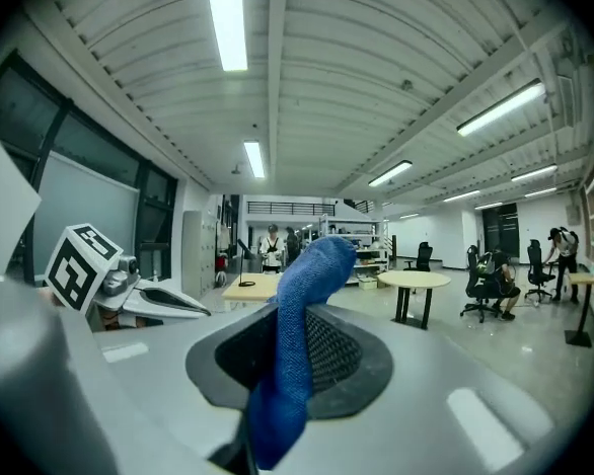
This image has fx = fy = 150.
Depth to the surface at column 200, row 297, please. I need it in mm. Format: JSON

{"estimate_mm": 2683}

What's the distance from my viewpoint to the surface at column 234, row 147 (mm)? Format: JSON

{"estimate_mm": 2228}

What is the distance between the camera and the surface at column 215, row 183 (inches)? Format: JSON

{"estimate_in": 149.9}

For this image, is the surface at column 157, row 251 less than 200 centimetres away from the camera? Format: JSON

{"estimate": false}

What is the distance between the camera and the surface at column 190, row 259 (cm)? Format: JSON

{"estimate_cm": 267.4}

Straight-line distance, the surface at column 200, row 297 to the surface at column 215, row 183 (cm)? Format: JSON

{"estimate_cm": 297.7}

